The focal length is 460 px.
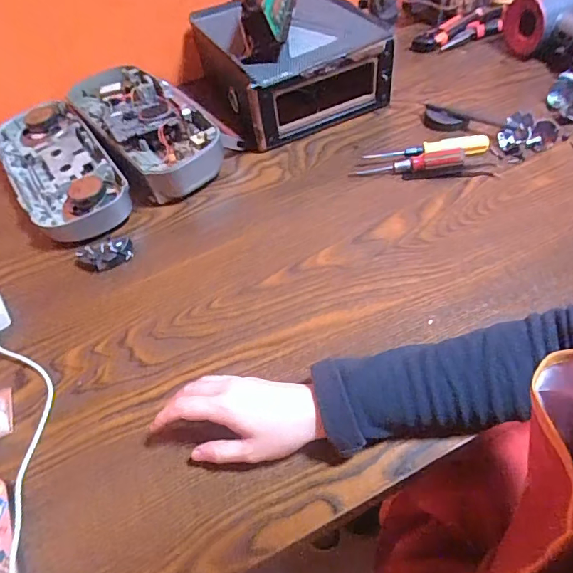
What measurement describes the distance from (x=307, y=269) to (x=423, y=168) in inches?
7.91

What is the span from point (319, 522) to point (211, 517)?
8.7 cm

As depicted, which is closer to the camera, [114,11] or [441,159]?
[441,159]

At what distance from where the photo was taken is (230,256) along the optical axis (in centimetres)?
53.7

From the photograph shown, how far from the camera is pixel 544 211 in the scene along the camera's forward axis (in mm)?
514

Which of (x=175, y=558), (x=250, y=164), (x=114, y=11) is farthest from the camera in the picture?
(x=114, y=11)

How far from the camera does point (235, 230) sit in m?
0.558

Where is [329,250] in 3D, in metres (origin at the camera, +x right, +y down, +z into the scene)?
(0.049, -0.039, 0.523)

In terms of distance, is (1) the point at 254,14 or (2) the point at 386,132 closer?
(1) the point at 254,14

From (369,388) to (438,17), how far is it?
25.74 inches

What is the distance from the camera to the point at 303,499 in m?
0.356

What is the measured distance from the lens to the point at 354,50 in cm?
59.5

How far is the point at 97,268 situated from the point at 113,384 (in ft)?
0.495

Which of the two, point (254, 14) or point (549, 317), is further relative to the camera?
point (254, 14)

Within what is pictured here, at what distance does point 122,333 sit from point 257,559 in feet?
0.852

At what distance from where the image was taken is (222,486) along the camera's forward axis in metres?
0.372

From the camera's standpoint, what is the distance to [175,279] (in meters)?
0.522

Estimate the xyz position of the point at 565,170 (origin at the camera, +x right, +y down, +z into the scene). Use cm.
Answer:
(33.5, -13.8, 54.6)

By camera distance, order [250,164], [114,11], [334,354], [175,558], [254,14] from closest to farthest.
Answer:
1. [175,558]
2. [334,354]
3. [254,14]
4. [250,164]
5. [114,11]

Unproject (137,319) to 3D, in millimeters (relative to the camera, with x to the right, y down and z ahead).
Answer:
(-156, 36, 489)

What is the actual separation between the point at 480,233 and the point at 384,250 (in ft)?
0.353

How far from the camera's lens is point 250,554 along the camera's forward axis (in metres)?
0.335

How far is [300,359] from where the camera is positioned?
44.1 cm
